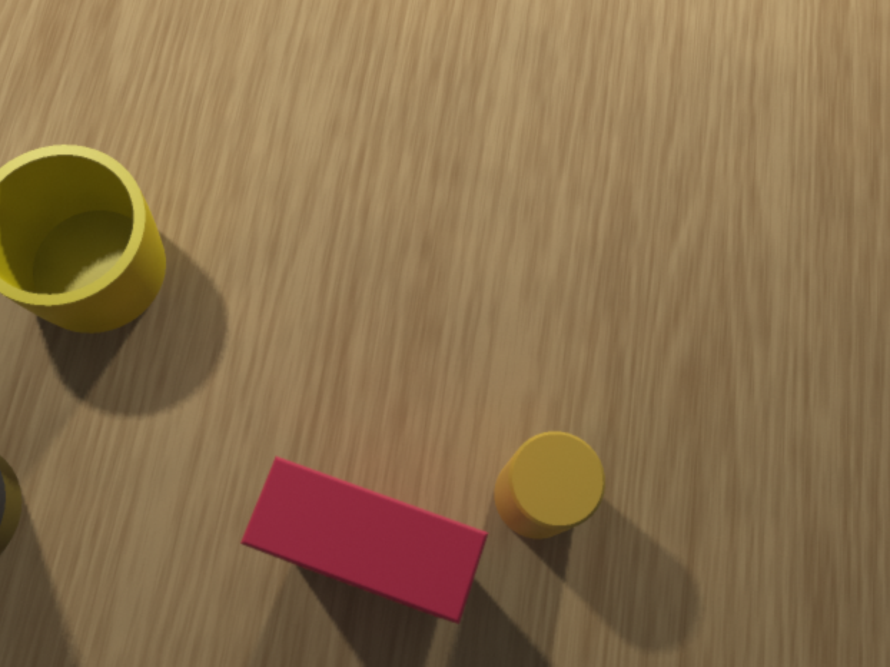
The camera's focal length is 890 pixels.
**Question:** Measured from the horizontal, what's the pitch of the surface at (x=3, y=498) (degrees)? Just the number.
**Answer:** 89

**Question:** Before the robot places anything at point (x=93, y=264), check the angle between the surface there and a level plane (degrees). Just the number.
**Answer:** 0

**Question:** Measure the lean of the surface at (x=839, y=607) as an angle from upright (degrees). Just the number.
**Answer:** 90

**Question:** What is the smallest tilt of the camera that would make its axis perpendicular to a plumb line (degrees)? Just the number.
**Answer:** 73

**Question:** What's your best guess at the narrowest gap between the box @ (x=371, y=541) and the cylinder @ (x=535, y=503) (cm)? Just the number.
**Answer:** 2.3

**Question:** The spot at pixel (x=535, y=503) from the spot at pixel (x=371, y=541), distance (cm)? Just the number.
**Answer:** 9.5

